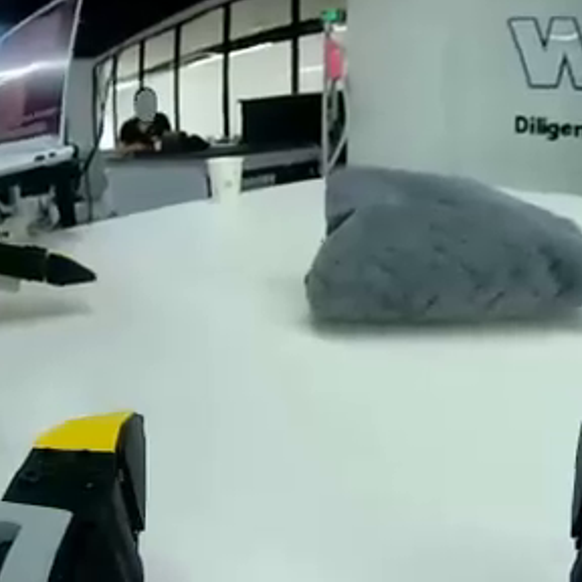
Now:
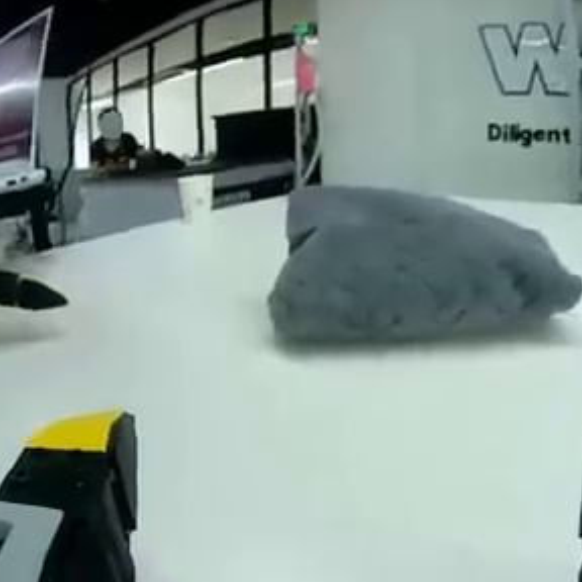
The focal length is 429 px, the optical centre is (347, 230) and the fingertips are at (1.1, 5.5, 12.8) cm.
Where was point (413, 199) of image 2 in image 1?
[448, 182]
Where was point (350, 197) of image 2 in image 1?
[388, 178]
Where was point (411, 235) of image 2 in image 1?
[448, 216]
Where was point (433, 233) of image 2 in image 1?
[470, 216]
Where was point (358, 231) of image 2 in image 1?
[397, 211]
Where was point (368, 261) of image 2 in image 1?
[405, 242]
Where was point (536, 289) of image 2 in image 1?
[570, 277]
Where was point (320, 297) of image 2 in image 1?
[358, 276]
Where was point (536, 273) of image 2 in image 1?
[570, 260]
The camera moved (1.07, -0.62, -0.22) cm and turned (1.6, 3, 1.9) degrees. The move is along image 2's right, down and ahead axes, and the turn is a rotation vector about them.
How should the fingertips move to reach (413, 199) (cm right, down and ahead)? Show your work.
Match in image 1: (448, 182)
Lens distortion: too large to triangulate
Depth ~ 33.6 cm
Right of the camera = (x - centre x) * depth / focal length = (413 - 347) * 33.6 / 429 = 5.2 cm
Down from the camera = (y - centre y) * depth / focal length = (199 - 230) * 33.6 / 429 = -2.4 cm
From the fingertips = (right, down, depth) - fingertips = (5.2, -2.4, 33.6) - (1.1, 5.5, 12.8) = (4.1, -7.9, 20.8) cm
Between the fingers? no
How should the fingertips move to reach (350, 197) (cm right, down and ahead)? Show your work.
Match in image 1: (388, 178)
Lens distortion: small
With the camera's turn undone = (388, 178) rotated by (-1.6, -3, -1.9) degrees = (364, 189)
Parallax in x = 364 - 350 = 14 px
Pixels from centre = 364 - 347 = 17 px
Depth = (focal length * move right - pixels from centre * move ahead) / parallax = (429 * 1.07 - 17 * (-0.22)) / 14 = (459.03 - (-3.74)) / 14 = 462.77 / 14 = 33.1 cm
Right of the camera = (x - centre x) * depth / focal length = (350 - 347) * 33.1 / 429 = 0.2 cm
Down from the camera = (y - centre y) * depth / focal length = (197 - 230) * 33.1 / 429 = -2.5 cm
From the fingertips = (right, down, depth) - fingertips = (0.2, -2.5, 33.1) - (1.1, 5.5, 12.8) = (-0.9, -8.0, 20.3) cm
Between the fingers? no
